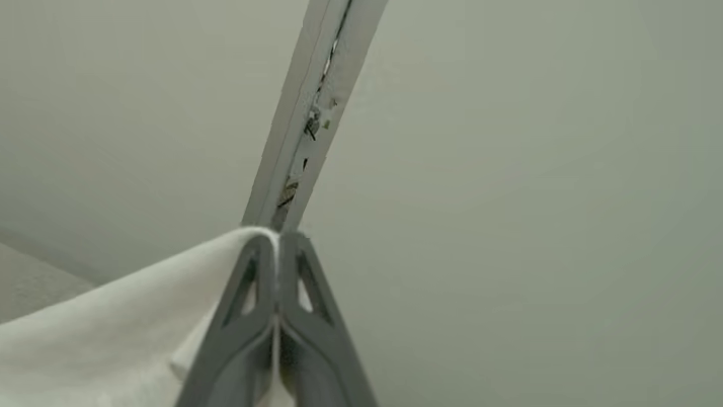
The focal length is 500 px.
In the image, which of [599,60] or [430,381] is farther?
[430,381]

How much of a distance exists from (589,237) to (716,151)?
0.416 feet

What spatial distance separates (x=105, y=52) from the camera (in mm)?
518

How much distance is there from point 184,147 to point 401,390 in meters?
0.394

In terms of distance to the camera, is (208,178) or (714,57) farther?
(208,178)

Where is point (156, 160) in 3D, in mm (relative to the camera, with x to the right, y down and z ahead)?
(-241, -52, 559)

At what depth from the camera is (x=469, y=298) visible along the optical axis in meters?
0.580

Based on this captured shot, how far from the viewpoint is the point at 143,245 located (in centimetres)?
60.3

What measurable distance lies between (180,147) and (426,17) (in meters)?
0.296

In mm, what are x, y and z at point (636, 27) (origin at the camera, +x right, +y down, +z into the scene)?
(230, -149, 465)

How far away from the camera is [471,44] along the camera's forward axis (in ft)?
1.592

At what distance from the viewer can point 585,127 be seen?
0.500 m

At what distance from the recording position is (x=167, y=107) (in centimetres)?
53.5

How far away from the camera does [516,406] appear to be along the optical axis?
62.3 centimetres

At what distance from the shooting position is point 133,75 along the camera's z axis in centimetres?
52.5

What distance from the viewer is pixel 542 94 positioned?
0.494 meters

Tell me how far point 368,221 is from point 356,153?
77mm

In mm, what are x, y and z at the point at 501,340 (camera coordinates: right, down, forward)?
(154, 154, 594)

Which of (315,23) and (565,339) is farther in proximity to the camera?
(565,339)

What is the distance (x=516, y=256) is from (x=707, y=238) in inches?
6.56

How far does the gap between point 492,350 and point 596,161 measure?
0.236 metres
